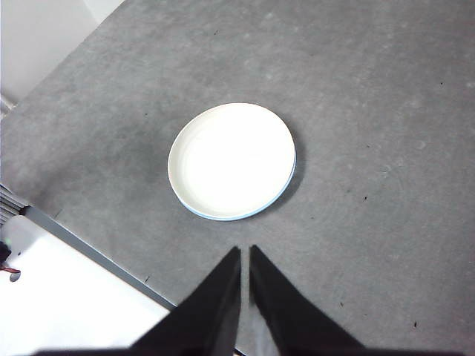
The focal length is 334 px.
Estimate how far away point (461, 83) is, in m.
0.523
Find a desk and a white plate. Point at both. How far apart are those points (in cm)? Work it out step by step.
Desk: at (371, 110), depth ≈ 53.6 cm
White plate: at (231, 158), depth ≈ 54.1 cm
Offset in the image plane ≈ 23.6 cm
Depth offset = 54.1 - 53.6 = 0.5 cm
Straight-line distance = √(offset in the image plane² + depth offset²) = √(23.6² + 0.5²) = 23.6 cm
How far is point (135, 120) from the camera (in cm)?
64.8
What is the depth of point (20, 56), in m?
1.276
